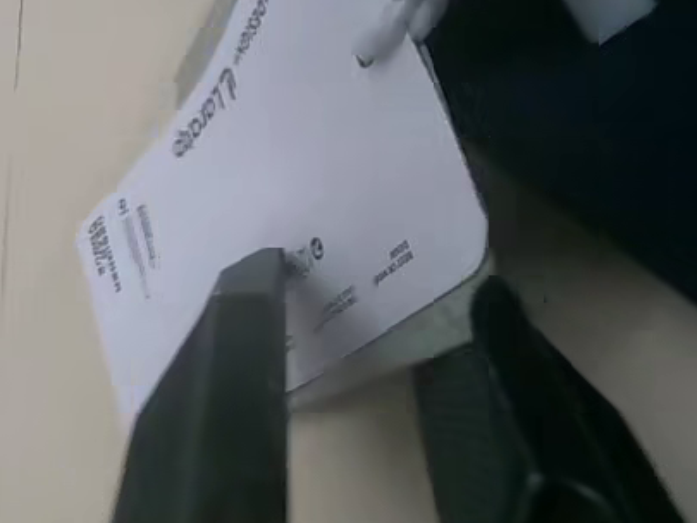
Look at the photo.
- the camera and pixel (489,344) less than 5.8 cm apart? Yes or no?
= No.
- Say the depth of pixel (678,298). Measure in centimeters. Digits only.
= 8.6
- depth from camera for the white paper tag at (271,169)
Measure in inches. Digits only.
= 4.3
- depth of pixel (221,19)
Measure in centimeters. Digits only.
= 12.6
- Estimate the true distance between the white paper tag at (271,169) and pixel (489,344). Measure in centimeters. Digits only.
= 4.9
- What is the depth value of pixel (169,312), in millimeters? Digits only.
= 132
